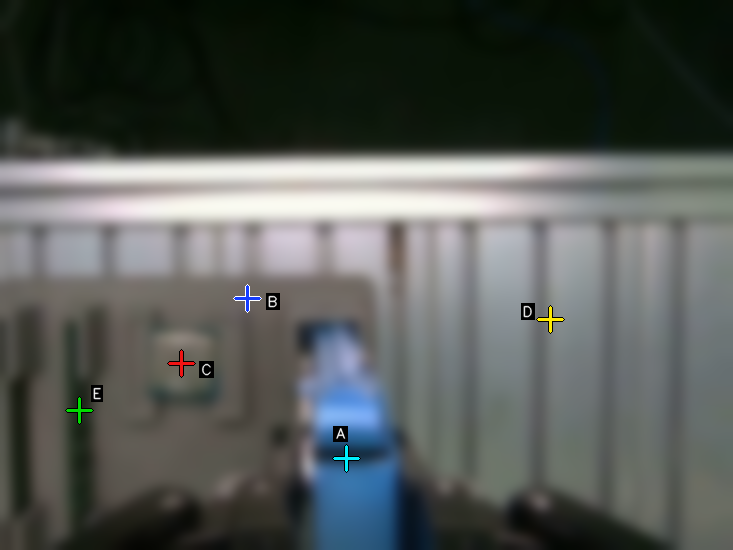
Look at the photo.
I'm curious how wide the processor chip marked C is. It measures about 3.6 centimeters.
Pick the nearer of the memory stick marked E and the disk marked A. Pretty sure it's the disk.
